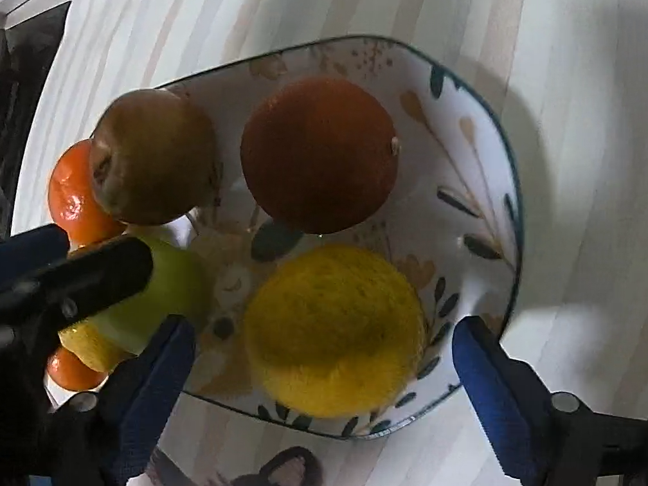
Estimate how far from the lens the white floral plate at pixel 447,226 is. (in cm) 14
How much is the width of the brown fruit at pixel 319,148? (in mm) 52
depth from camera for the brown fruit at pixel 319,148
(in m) 0.12
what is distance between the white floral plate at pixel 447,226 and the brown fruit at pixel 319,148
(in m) 0.06
